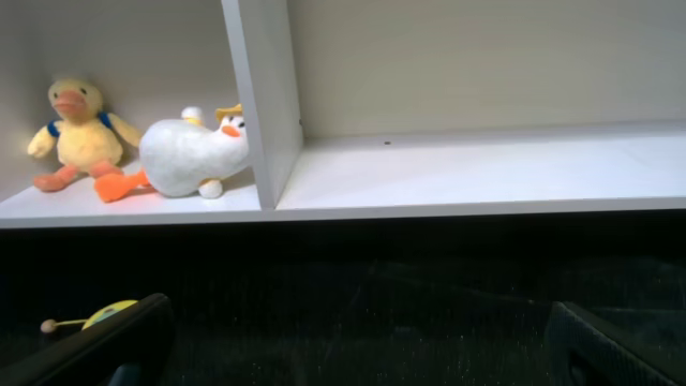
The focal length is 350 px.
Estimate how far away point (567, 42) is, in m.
0.431
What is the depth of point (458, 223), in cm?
41.9
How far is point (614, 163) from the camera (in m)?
0.362
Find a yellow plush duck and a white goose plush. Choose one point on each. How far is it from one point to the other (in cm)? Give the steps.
Yellow plush duck: pixel (89, 146), depth ≈ 40.9 cm
White goose plush: pixel (194, 156), depth ≈ 33.0 cm
Offset across the image ≈ 15.9 cm
Depth offset = 40.9 - 33.0 = 7.9 cm
Distance = √(offset across the image² + depth offset²) = √(15.9² + 7.9²) = 17.8 cm
